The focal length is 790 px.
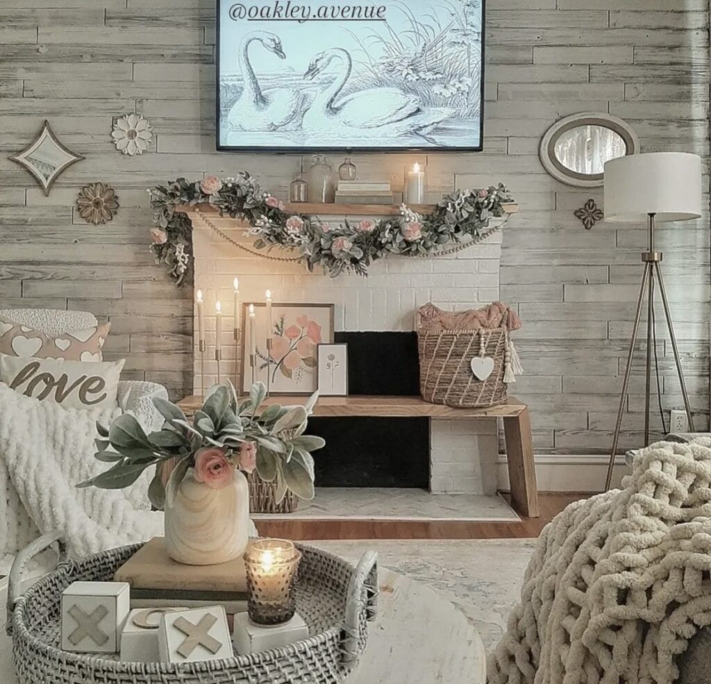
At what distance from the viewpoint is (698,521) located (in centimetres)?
121

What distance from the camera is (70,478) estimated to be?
8.17 feet

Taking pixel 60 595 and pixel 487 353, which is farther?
pixel 487 353

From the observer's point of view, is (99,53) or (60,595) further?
(99,53)

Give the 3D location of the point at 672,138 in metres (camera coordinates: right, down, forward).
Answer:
(1.58, -1.01, 3.93)

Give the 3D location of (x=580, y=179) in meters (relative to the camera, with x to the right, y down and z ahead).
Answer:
(1.12, -0.81, 3.92)

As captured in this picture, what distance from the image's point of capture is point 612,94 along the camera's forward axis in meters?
3.94

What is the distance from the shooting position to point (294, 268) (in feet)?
12.7

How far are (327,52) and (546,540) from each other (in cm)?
294

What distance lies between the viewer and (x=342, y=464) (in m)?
3.95

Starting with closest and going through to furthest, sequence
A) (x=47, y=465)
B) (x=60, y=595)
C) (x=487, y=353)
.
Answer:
1. (x=60, y=595)
2. (x=47, y=465)
3. (x=487, y=353)

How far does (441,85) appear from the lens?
384 centimetres

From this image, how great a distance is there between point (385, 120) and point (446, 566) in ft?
7.09

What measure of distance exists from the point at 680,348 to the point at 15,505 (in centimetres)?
314

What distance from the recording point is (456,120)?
385 cm

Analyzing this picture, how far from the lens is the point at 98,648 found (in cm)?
113

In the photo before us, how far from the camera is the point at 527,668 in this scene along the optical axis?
4.80 ft

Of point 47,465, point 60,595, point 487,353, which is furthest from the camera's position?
point 487,353

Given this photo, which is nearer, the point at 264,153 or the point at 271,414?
the point at 271,414

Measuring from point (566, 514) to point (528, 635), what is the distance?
0.24m

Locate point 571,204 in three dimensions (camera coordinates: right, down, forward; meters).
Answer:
(1.08, -0.69, 3.95)

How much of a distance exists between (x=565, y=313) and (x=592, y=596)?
2.90m

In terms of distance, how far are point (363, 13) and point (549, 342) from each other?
186 centimetres
